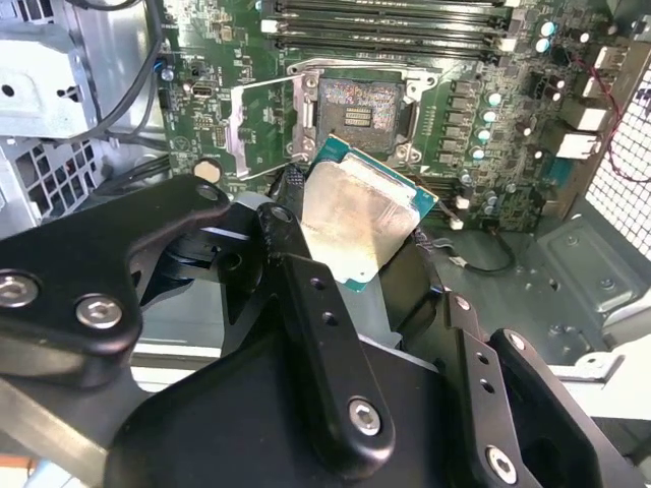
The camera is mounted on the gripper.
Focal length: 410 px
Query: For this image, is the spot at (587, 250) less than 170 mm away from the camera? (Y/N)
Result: N.
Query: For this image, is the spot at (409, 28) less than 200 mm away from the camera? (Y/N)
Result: N.
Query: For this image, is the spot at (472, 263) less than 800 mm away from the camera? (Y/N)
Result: Y.
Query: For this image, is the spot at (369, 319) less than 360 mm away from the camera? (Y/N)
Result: Y.
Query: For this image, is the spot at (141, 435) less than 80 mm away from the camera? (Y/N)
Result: Y.
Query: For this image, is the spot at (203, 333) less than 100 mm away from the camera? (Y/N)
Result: N.
